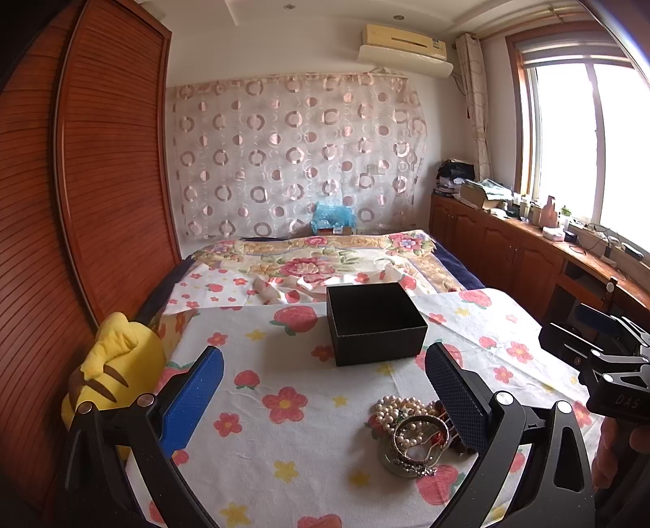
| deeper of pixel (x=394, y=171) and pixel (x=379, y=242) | pixel (x=394, y=171) |
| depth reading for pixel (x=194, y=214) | 2.00 metres |
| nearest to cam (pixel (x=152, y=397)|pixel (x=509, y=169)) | pixel (x=152, y=397) |
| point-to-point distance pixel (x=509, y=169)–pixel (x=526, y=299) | 1.14 metres |
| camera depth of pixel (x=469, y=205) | 1.67 metres |
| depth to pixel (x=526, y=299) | 1.16 metres |
